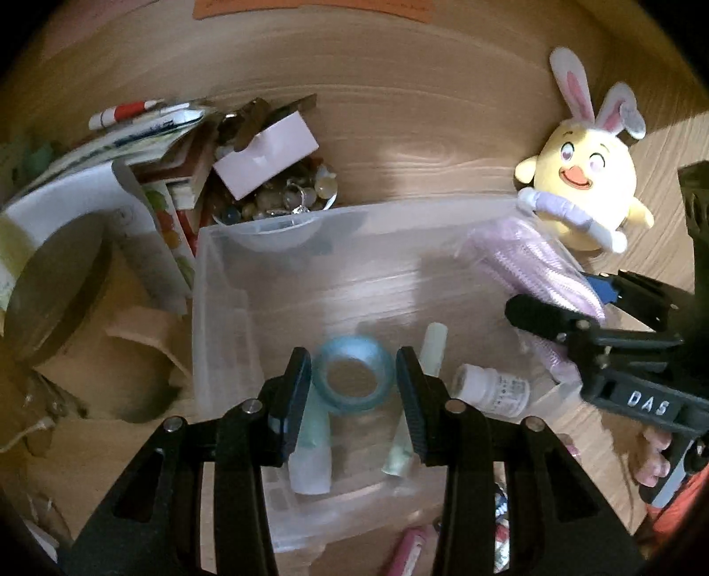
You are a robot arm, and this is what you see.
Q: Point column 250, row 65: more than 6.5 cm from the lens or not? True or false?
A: true
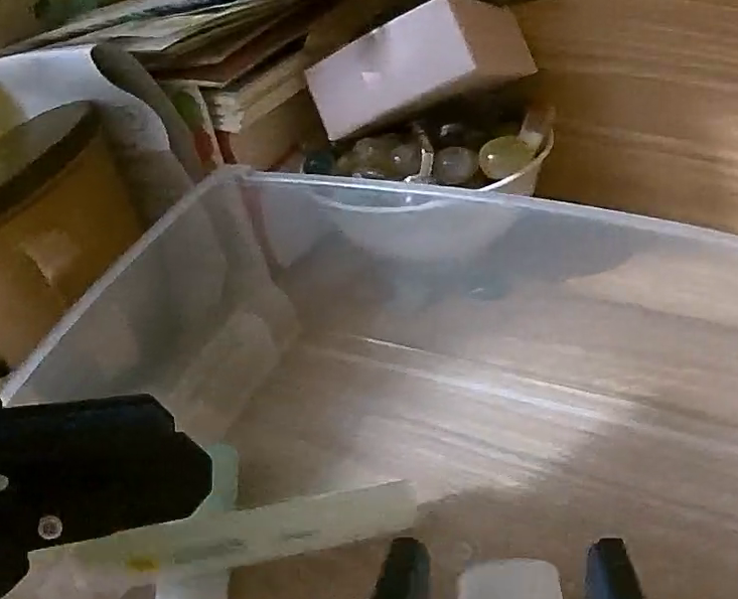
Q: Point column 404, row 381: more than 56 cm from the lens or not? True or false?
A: false
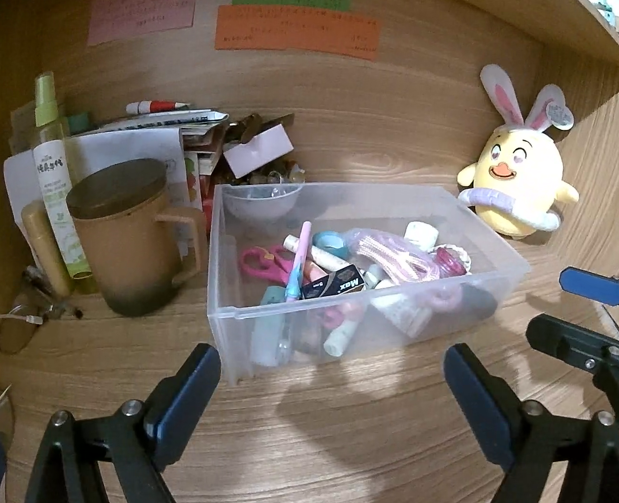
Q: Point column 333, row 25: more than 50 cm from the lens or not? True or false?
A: false
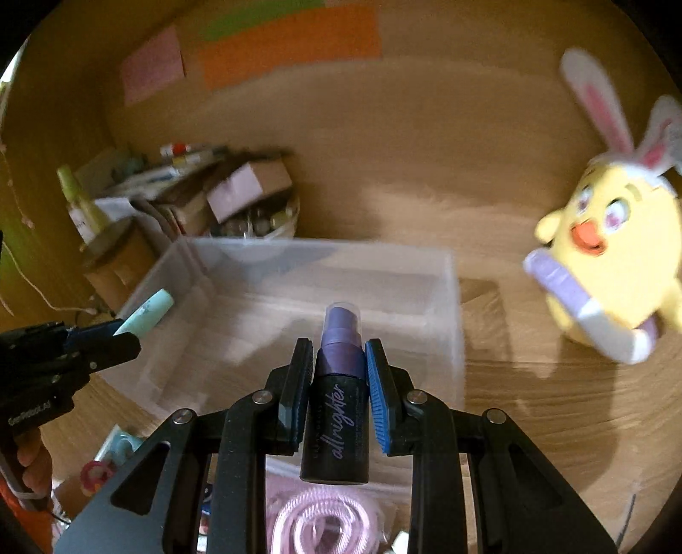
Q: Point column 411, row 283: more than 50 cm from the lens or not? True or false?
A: false
